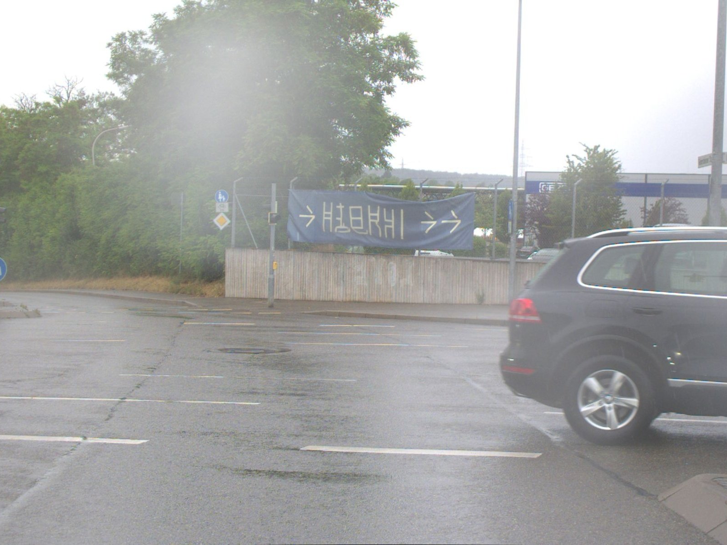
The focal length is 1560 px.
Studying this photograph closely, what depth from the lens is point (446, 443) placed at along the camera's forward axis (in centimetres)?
1224

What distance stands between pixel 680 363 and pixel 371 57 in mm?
38379

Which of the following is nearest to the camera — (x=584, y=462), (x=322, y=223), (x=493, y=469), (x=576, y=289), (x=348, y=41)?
(x=493, y=469)

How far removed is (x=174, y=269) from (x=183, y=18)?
394 inches

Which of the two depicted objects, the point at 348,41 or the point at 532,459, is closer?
the point at 532,459

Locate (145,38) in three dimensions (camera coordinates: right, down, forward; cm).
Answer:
(-817, -871, 5846)

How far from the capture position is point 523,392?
40.8 feet

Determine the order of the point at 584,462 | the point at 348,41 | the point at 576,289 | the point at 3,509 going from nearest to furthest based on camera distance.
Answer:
the point at 3,509 < the point at 584,462 < the point at 576,289 < the point at 348,41

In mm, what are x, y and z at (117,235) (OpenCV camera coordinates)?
(-11158, -1679, 70894)

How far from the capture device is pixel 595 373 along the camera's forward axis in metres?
12.1

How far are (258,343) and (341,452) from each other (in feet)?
45.6

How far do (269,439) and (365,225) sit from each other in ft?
103

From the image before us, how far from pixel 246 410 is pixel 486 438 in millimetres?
3143

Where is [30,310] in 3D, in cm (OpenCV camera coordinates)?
(-759, 86, 3558)

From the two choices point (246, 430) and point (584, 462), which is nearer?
point (584, 462)

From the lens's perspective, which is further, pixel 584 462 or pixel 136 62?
pixel 136 62

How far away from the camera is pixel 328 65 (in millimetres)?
47395

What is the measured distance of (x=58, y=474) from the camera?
10.6 meters

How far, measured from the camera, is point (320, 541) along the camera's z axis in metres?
8.02

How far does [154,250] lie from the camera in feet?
215

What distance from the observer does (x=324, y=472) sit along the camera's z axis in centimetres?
1068

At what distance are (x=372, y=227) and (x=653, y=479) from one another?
33.2 meters

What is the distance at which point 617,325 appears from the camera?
12.1m
